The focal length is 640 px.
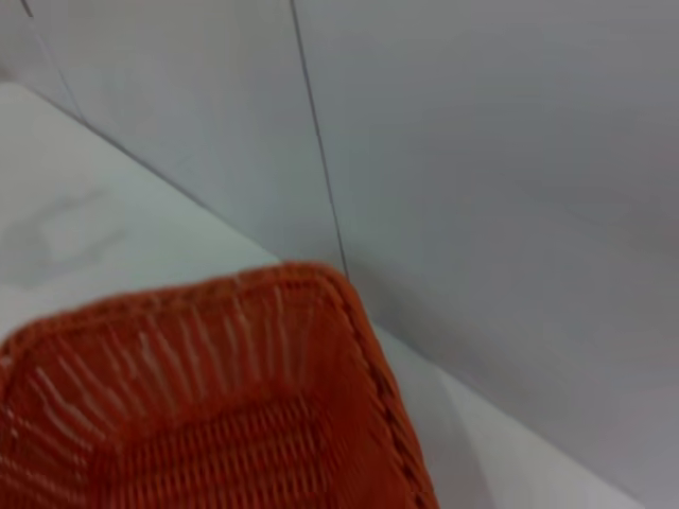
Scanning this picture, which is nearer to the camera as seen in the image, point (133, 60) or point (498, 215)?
point (498, 215)

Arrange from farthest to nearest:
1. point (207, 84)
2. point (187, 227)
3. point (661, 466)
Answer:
point (187, 227), point (207, 84), point (661, 466)

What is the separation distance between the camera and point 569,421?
33.1cm

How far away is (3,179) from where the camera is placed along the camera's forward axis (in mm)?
636

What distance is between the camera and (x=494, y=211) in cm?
26.9

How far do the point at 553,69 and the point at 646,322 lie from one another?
10.6cm

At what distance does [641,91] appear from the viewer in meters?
0.188

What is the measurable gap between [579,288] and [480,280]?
0.057 metres

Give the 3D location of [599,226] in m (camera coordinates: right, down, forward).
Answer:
(0.091, -0.011, 0.232)

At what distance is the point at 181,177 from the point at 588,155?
1.324 ft

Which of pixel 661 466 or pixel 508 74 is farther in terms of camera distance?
pixel 661 466

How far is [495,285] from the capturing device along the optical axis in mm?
302

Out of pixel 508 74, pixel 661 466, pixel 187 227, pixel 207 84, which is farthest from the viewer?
pixel 187 227

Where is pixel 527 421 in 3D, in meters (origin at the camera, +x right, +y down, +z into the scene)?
(0.102, 0.093, 0.363)

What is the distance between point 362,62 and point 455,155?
0.056 metres

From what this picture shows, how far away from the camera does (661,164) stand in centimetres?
19.9

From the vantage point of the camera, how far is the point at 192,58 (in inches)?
15.32

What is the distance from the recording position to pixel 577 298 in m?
0.266

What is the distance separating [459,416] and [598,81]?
237 mm

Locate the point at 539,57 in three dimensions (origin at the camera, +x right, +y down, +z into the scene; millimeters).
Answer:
(61, -63, 207)

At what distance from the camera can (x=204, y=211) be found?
1.823 feet

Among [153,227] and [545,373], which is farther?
[153,227]

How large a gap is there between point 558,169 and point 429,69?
62 mm
